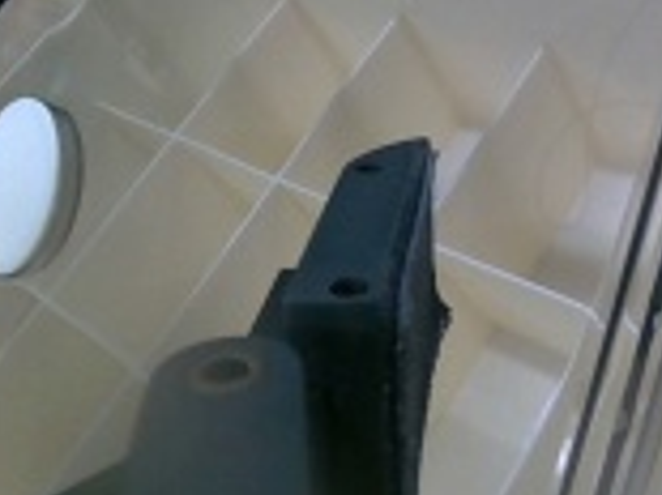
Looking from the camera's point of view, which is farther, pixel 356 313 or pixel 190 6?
pixel 190 6

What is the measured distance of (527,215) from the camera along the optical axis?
25.0cm

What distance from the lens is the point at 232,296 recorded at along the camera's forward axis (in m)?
0.27

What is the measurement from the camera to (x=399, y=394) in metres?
0.08

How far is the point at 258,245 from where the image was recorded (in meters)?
0.27

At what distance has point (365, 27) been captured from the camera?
29.5cm

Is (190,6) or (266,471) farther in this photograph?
(190,6)

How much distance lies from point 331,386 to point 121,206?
242 millimetres

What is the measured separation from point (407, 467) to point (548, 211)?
182mm

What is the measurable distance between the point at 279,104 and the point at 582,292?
127 millimetres

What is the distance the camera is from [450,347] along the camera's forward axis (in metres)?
0.25

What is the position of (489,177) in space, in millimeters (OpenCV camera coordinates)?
(41, -18, 235)

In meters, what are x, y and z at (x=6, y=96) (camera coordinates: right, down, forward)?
(-0.101, -0.049, 0.315)

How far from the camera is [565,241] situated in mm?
258

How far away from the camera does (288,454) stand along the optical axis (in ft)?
0.21

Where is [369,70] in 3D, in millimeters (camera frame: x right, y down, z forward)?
(12, -52, 271)

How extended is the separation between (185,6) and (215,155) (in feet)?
0.18

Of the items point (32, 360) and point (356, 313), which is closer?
point (356, 313)

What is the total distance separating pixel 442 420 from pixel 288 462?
0.20 metres

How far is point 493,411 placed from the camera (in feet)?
0.80

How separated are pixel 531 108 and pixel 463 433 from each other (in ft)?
0.29
